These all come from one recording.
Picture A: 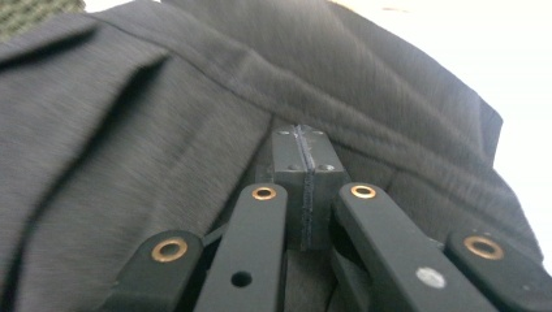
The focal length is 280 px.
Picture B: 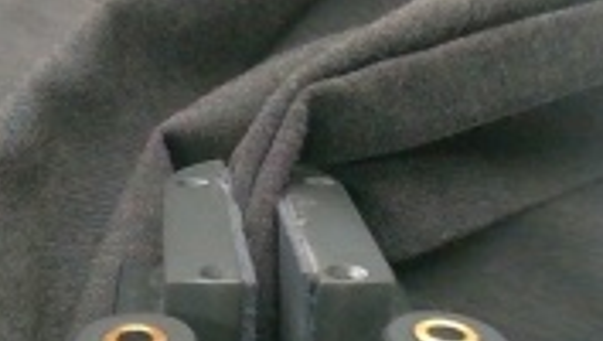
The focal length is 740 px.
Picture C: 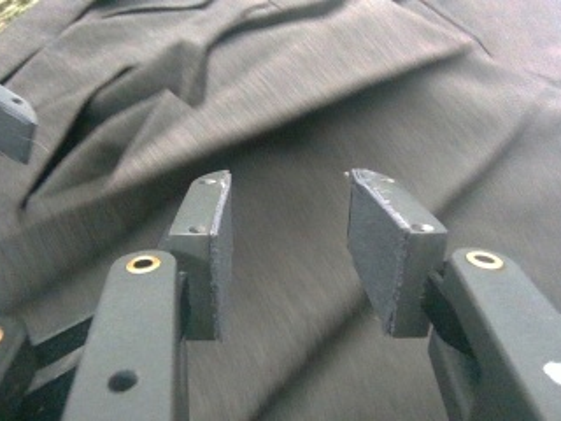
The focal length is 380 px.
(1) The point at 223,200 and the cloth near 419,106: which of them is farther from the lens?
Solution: The cloth near 419,106 is further.
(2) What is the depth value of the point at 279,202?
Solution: 20.6 centimetres, roughly.
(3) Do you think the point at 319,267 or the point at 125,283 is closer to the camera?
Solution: The point at 125,283 sits closer.
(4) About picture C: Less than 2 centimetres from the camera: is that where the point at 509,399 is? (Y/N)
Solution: N
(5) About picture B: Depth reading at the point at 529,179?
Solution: Maybe 15.2 centimetres.
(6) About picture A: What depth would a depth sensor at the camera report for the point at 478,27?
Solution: Estimated at 23.5 centimetres.
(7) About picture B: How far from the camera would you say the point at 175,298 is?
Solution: Its depth is about 8.1 centimetres.
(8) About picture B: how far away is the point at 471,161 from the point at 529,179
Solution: Approximately 1.4 centimetres.
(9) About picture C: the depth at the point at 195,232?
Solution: About 7.7 centimetres.
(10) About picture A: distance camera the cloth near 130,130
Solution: The depth is 14.0 centimetres.
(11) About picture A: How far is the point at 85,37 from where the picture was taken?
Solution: Roughly 15.5 centimetres.
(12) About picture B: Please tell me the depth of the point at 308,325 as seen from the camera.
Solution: Close to 8.6 centimetres.
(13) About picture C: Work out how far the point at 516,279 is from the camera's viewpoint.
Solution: Somewhere near 7.0 centimetres.
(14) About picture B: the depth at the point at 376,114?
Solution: I'd estimate 12.2 centimetres.
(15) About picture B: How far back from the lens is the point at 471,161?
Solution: It's roughly 14.6 centimetres from the lens.
